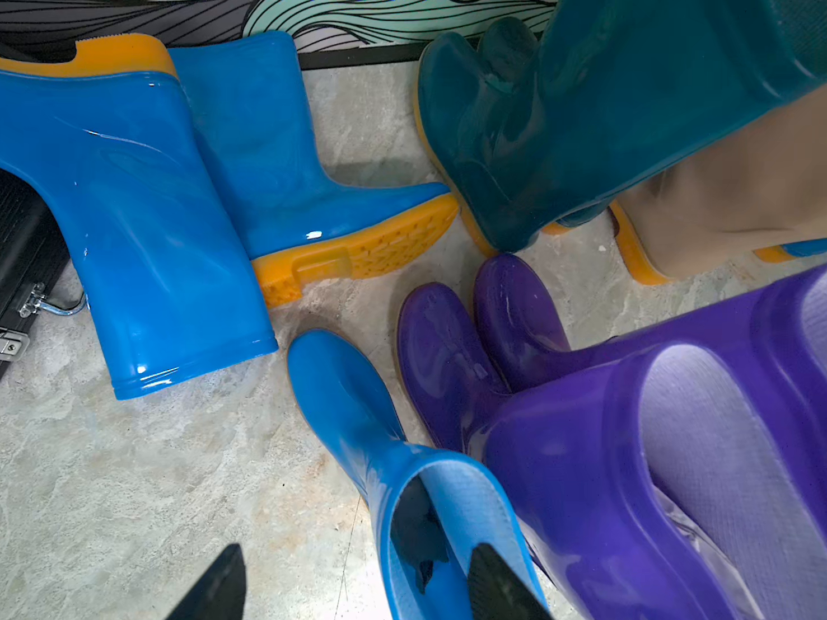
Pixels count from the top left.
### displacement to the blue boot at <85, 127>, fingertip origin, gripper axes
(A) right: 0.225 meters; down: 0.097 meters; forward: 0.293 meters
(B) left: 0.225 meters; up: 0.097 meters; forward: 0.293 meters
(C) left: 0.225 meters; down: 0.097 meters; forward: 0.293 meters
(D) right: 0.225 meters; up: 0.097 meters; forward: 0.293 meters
(B) left: 0.225 meters; up: 0.097 meters; forward: 0.293 meters

